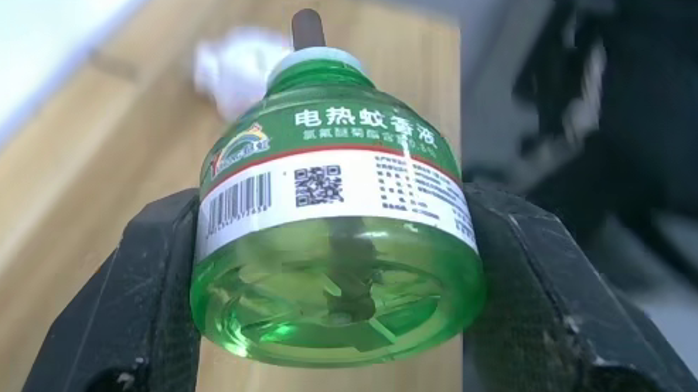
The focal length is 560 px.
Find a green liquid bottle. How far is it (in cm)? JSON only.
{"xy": [336, 255], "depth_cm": 6.8}
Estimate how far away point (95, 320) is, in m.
0.063
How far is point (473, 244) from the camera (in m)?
0.076
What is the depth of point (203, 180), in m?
0.090
